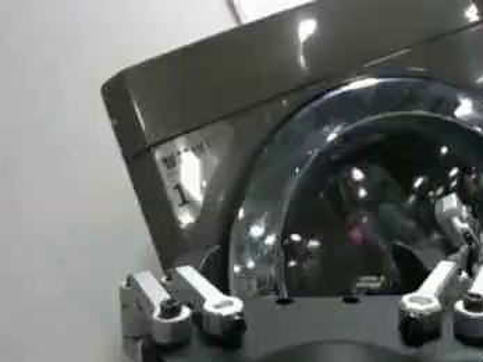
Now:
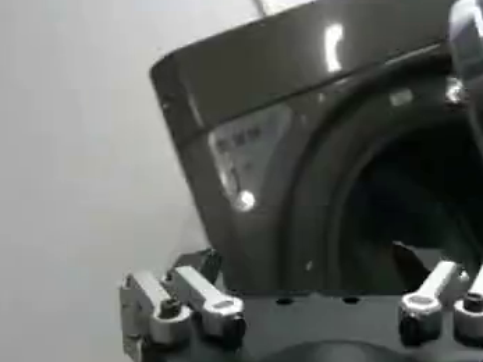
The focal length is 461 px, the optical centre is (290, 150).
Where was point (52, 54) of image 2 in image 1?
[22, 56]
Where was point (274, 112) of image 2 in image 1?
[217, 130]
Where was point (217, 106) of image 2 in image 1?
[167, 122]
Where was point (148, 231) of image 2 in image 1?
[119, 231]
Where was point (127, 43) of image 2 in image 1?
[97, 44]
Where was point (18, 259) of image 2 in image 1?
out of view
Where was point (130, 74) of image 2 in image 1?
[100, 75]
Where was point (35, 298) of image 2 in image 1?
[8, 298]
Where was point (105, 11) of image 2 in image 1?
[75, 12]
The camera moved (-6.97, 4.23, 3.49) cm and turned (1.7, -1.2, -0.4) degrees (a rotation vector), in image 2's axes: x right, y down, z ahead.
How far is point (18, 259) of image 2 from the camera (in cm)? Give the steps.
Match in image 1: out of view, so can't triangulate
Estimated depth ≈ 129.6 cm
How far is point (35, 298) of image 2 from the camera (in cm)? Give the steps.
Match in image 1: (8, 298)
Lens distortion: small
With the camera's turn undone = (8, 298) rotated by (-1.7, 1.2, 0.4) degrees = (17, 309)
Parallax in x = 17 - 35 = -18 px
Pixels from centre = 17 - 290 = -273 px
Depth = (focal length · move right - pixels from centre · move ahead) / parallax = (461 · (-6.97) - (-273) · 3.49) / (-18) = (-3213.17 - (-952.77)) / (-18) = -2260.4 / (-18) = 125.6 cm
